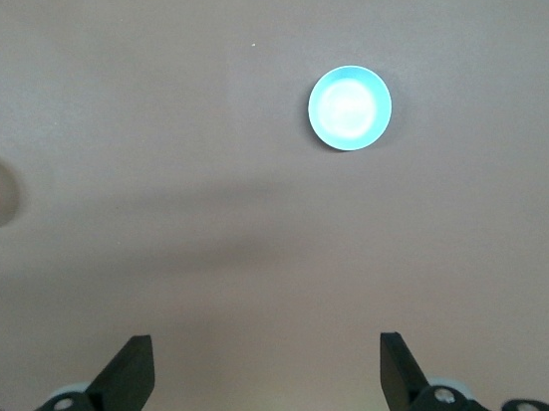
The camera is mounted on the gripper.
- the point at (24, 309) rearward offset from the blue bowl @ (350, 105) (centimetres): 11.3
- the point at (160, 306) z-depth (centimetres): 68.0
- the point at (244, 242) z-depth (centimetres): 64.7
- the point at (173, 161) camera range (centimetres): 62.9
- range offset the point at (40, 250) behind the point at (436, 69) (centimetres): 10.6
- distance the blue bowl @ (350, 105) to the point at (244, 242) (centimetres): 27.8
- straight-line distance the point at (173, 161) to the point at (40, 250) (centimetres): 28.5
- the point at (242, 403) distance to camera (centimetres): 70.7
